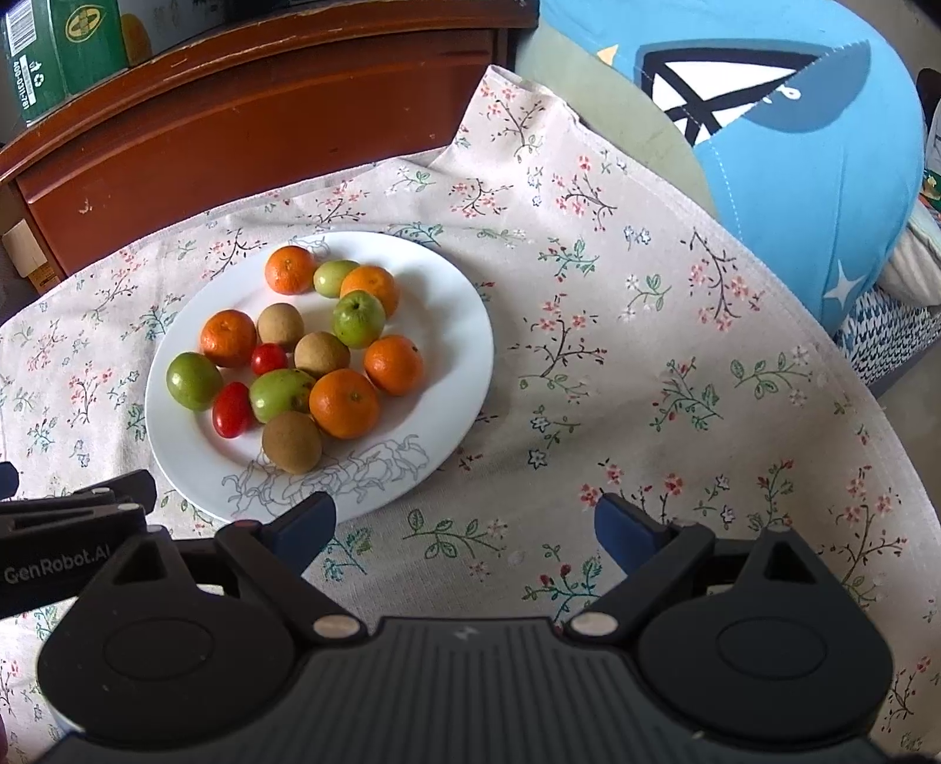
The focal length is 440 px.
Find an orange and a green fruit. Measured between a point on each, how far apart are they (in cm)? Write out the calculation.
Orange: at (344, 401), depth ≈ 18.9 cm
Green fruit: at (194, 380), depth ≈ 19.4 cm
Offset across the image ≈ 8.6 cm
Depth offset = 19.4 − 18.9 = 0.5 cm
Straight-line distance = √(offset across the image² + depth offset²) = √(8.6² + 0.5²) = 8.6 cm
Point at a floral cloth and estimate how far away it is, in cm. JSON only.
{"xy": [661, 372], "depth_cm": 23.1}
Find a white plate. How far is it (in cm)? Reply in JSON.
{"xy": [220, 476], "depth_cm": 18.6}
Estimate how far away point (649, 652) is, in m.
0.05
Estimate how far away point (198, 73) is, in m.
0.20
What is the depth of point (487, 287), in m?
0.27
